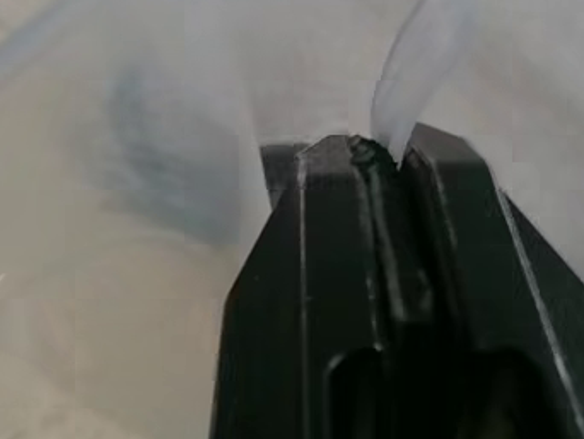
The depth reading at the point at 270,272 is 6.6 cm.
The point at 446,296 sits 6.3 cm from the camera.
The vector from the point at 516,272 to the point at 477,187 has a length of 1.1 cm.
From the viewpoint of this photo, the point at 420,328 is 6.3 cm away.
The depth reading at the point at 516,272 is 6.4 cm.
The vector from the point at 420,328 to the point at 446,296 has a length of 0.4 cm.
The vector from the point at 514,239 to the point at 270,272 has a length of 2.4 cm.
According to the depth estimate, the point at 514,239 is 6.7 cm from the camera.
